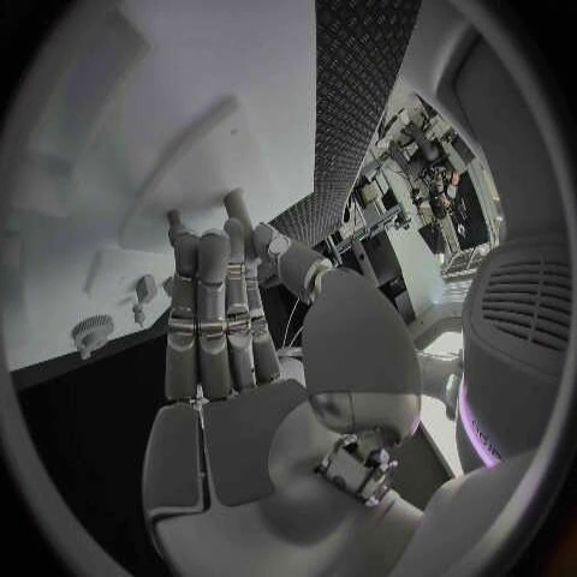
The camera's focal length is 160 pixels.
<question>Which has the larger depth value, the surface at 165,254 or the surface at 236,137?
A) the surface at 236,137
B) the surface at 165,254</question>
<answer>B) the surface at 165,254</answer>
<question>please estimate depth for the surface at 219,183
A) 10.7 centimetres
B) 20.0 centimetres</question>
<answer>A) 10.7 centimetres</answer>
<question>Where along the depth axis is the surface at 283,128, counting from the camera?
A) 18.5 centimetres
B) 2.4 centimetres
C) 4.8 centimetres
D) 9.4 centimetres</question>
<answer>D) 9.4 centimetres</answer>
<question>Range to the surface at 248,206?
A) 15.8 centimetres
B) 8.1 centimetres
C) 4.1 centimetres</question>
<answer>A) 15.8 centimetres</answer>
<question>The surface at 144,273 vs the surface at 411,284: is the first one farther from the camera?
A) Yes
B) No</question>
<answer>B) No</answer>
